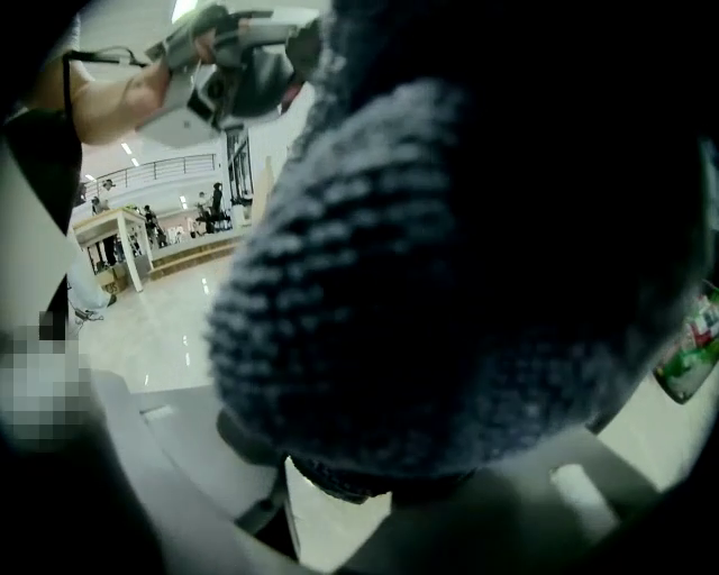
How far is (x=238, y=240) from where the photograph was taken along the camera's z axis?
1897mm

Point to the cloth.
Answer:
(451, 281)
